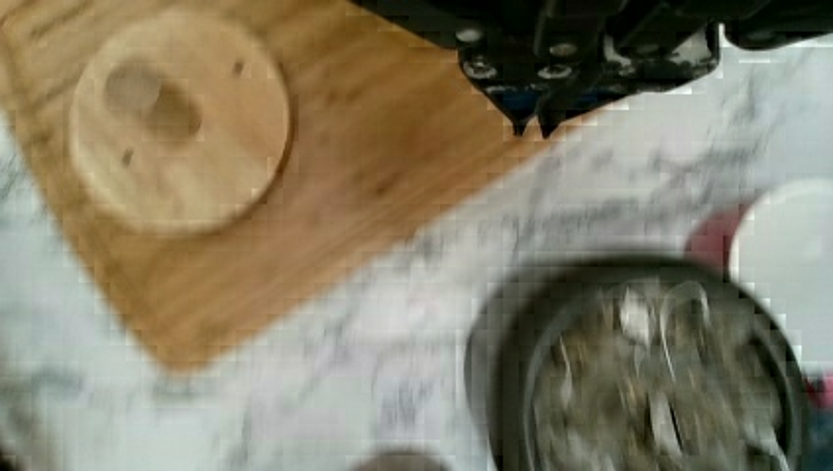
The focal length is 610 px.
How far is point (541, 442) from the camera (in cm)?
29.2
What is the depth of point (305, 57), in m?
0.428
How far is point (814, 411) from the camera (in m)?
0.414
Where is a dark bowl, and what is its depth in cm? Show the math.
Position in the image: (499, 364)
Opposite edges: (496, 363), (794, 363)
Apparent size = 794 - 496 = 298 px
Real size: about 14.5 cm
Distance from the camera = focal length * real size / apparent size = 610 * 14.5 / 298 = 29.7 cm
